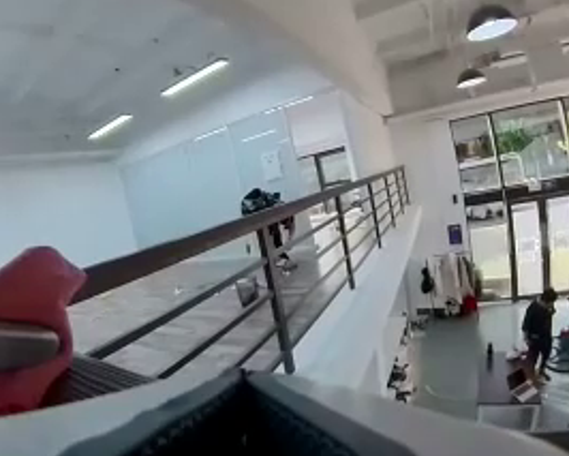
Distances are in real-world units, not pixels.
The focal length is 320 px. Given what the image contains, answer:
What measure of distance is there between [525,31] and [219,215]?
254.26 inches

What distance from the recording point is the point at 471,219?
261.99 inches

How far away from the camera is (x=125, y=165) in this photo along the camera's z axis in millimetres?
5958

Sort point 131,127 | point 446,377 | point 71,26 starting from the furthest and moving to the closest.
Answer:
point 131,127 > point 446,377 > point 71,26

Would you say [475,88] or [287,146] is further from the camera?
[475,88]

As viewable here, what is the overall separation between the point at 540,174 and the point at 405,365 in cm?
504.1

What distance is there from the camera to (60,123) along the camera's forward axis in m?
5.109

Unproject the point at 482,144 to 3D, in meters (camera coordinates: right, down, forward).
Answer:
(4.240, -1.727, 6.308)

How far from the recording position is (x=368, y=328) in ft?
7.602

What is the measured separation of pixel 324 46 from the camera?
259.5 cm

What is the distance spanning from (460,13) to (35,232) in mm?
8326

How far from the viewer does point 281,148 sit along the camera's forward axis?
4.770 m

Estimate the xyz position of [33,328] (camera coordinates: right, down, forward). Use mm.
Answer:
(-162, 68, 170)

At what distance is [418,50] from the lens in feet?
18.518

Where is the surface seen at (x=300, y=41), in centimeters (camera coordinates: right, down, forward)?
(13.9, -134.3, 213.8)

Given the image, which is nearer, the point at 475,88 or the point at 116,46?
the point at 116,46

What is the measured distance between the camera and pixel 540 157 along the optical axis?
19.319 ft

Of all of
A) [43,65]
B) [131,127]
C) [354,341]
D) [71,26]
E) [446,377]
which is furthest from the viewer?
[131,127]

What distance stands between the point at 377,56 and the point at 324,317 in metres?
5.394

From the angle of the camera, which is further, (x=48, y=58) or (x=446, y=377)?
(x=446, y=377)

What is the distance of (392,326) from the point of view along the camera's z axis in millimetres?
3920

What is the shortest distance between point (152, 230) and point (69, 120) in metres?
2.742

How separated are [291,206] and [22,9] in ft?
11.466
